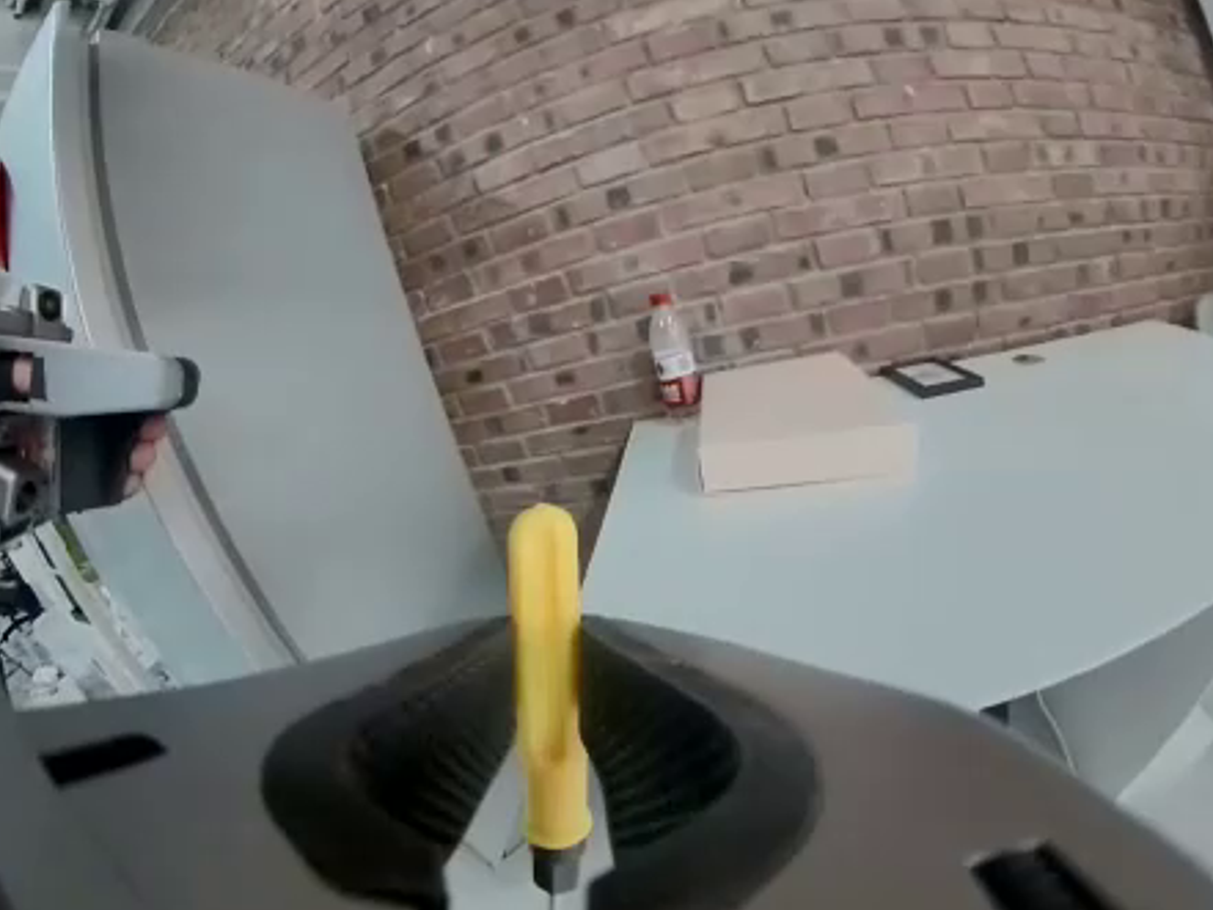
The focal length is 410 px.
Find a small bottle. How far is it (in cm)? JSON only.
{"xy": [669, 353], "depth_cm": 67.8}
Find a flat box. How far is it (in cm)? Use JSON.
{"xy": [799, 430], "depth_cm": 42.7}
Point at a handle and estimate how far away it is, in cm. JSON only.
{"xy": [545, 647], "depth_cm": 10.8}
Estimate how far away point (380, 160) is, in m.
0.75
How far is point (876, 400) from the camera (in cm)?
43.3
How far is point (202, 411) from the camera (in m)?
0.37
